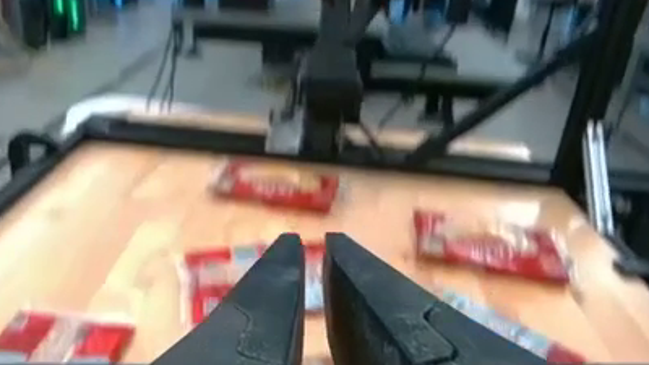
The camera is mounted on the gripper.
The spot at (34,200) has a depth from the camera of 604 millimeters.
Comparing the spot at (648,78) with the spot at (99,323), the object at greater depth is the spot at (648,78).
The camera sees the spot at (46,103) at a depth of 3225 millimeters.
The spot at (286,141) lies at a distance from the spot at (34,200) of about 358 millimeters.
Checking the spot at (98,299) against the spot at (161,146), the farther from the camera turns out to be the spot at (161,146).
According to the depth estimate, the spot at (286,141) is 793 millimeters from the camera.
